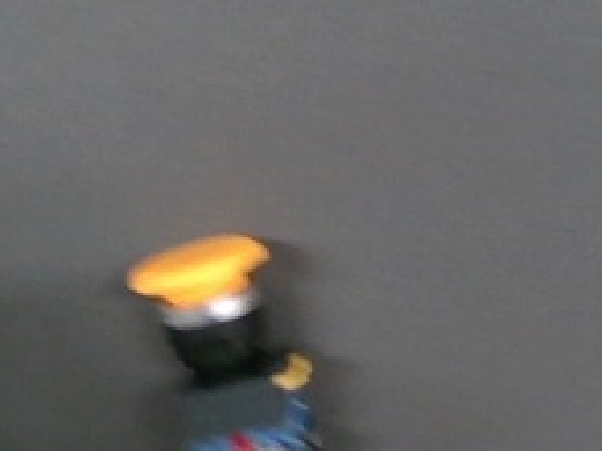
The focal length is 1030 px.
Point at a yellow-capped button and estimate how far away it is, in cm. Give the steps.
Pixel: (204, 270)
Edge pixels: (139, 292), (264, 251)
Size in pixels = √((264 − 139)² + (292 − 251)²) = 132 px
True size ≈ 3.9 cm
Distance = focal length × true size / size in pixels = 1030 × 3.9 / 132 = 30.4 cm
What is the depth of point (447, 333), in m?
0.317
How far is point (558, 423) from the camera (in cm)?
32.0
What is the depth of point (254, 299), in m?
0.306
